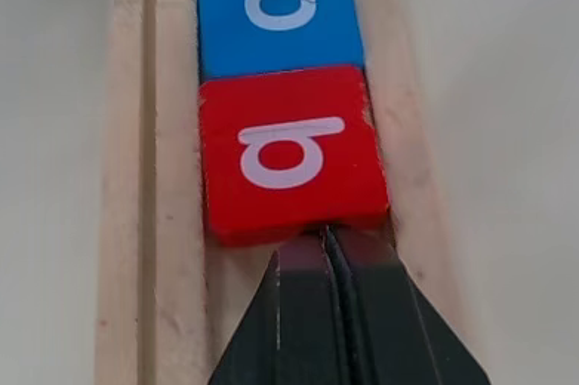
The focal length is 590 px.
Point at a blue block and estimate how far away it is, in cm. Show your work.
Location: (276, 6)
Edges: (198, 17), (353, 4)
Apparent size = √((353 − 198)² + (17 − 4)²) = 156 px
True size ≈ 3.0 cm
Distance from the camera = focal length × true size ÷ apparent size = 590 × 3.0 ÷ 156 = 11.3 cm
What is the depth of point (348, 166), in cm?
9.8
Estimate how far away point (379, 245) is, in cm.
8.8
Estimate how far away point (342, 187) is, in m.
0.096
